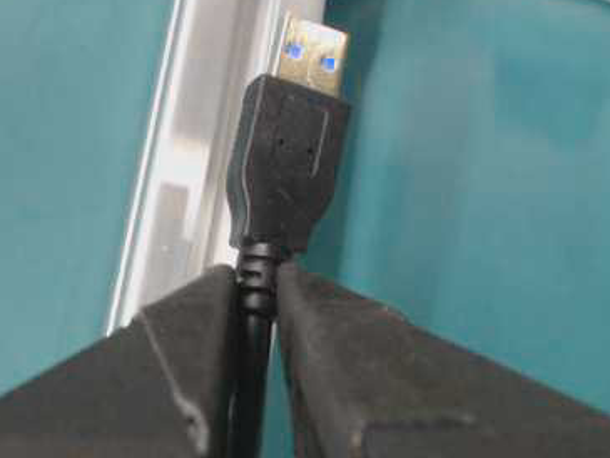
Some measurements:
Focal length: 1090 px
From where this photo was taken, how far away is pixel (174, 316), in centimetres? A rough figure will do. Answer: About 13 cm
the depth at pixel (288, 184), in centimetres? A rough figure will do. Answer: About 15 cm
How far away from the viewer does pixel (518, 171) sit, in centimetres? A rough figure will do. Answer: About 27 cm
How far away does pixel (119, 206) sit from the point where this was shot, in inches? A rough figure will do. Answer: About 9 in
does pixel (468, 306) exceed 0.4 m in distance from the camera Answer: No
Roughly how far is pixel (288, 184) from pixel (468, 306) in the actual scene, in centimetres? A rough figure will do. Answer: About 11 cm
